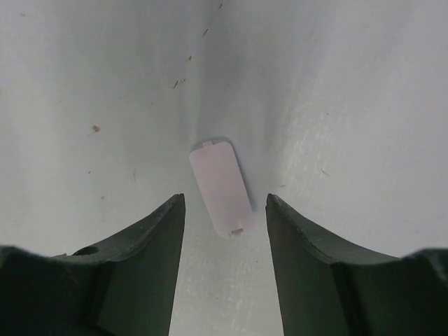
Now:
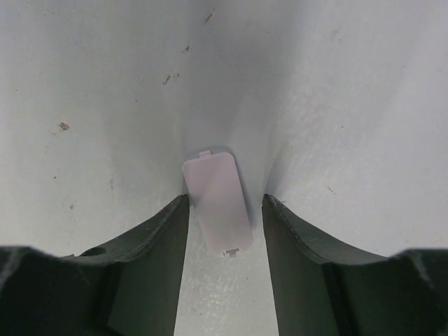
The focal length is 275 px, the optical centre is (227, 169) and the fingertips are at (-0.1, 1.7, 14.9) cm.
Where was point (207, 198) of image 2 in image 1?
[212, 184]
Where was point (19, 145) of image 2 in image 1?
[63, 147]
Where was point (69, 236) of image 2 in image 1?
[101, 225]
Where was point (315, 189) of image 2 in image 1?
[310, 173]
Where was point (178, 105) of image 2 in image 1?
[185, 104]
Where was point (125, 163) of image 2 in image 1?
[145, 156]
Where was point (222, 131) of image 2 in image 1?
[223, 124]
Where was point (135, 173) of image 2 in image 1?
[153, 165]
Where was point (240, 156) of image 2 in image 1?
[238, 145]
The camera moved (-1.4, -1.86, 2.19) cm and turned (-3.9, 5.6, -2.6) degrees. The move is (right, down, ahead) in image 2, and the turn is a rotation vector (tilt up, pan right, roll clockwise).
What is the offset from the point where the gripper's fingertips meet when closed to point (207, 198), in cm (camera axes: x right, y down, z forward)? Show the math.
Same point in image 1: (212, 184)
Lens distortion: small
Corrected for the turn = (212, 184) rotated by (3.9, -5.6, 2.6) degrees = (185, 164)
Shift in y = 164 − 198 = -34 px
Pixels from centre = 164 − 169 = -5 px
Depth = (focal length × move down − pixels from centre × move ahead) ÷ shift = (275 × (-1.86) − (-5) × 2.19) ÷ (-34) = (-511.5 − (-10.95)) ÷ (-34) = -500.55 ÷ (-34) = 14.7 cm
Right of the camera = (x − centre x) × depth ÷ focal length = (207 − 227) × 14.7 ÷ 275 = -1.1 cm
Down from the camera = (y − centre y) × depth ÷ focal length = (198 − 169) × 14.7 ÷ 275 = 1.6 cm
Offset = (right, down, depth) − fingertips = (-1.1, 1.6, 14.7) − (-0.1, 1.7, 14.9) = (-1.0, -0.1, -0.2) cm
Would the fingertips close on that exact spot? yes
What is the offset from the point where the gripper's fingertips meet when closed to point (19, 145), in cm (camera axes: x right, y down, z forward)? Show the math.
Same point in image 1: (63, 147)
Lens distortion: small
Corrected for the turn = (63, 147) rotated by (3.9, -5.6, 2.6) degrees = (24, 117)
Shift in y = 117 − 145 = -28 px
Pixels from centre = 117 − 169 = -52 px
Depth = (focal length × move down − pixels from centre × move ahead) ÷ shift = (275 × (-1.86) − (-52) × 2.19) ÷ (-28) = (-511.5 − (-113.88)) ÷ (-28) = -397.62 ÷ (-28) = 14.2 cm
Right of the camera ≈ -10.9 cm
Down from the camera ≈ -1.2 cm
Offset = (right, down, depth) − fingertips = (-10.9, -1.2, 14.2) − (-0.1, 1.7, 14.9) = (-10.8, -2.9, -0.7) cm
Would the fingertips close on that exact spot? no
